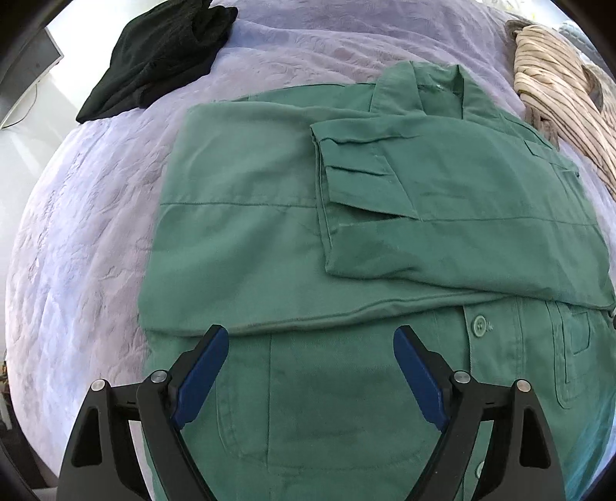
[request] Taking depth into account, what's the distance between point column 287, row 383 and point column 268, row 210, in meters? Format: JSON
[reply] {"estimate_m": 0.115}
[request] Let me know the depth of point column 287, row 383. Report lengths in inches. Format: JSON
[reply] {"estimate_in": 5.1}
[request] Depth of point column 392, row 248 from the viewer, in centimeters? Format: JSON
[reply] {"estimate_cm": 15.0}
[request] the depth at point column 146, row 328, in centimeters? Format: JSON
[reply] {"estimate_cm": 12.8}
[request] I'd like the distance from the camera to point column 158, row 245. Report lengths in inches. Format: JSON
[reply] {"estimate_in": 6.1}
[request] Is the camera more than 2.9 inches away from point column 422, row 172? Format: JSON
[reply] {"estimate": true}
